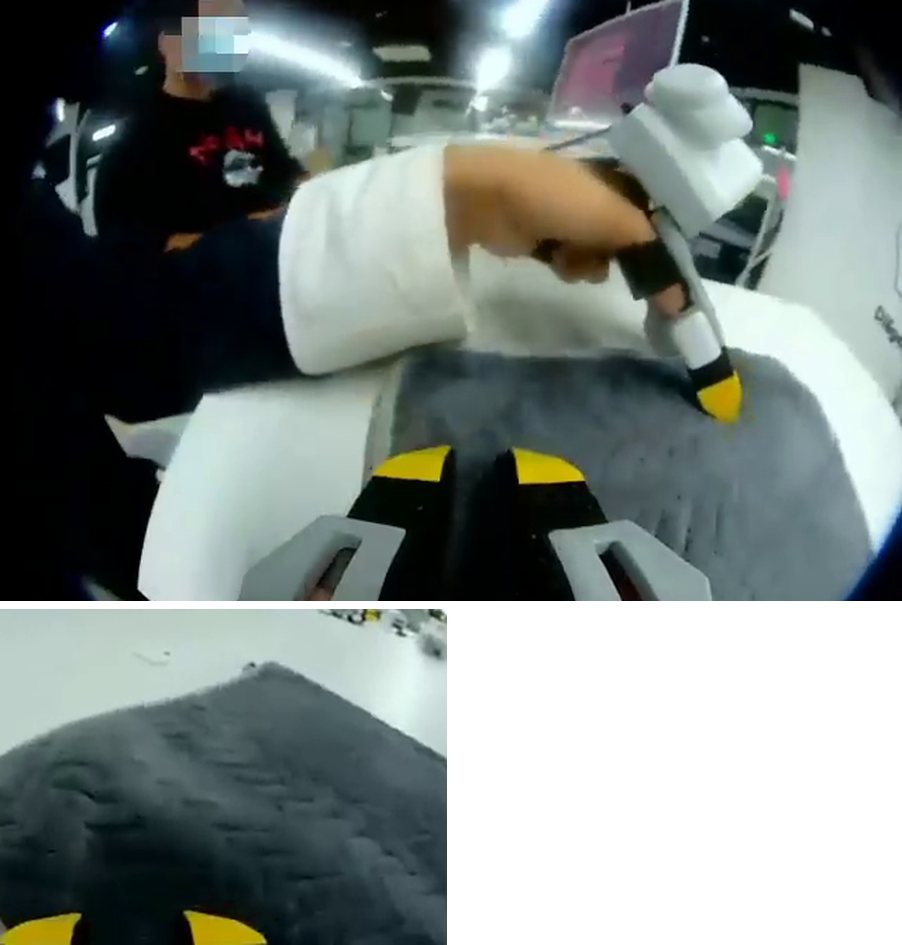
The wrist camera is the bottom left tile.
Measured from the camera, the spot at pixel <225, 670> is 38.6 centimetres away.
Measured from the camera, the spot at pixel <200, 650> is 43.3 centimetres away.
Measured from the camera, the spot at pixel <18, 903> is 10.7 centimetres away.
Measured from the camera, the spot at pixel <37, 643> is 38.7 centimetres away.
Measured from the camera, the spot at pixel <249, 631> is 58.8 centimetres away.
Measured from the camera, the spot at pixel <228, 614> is 70.2 centimetres away.
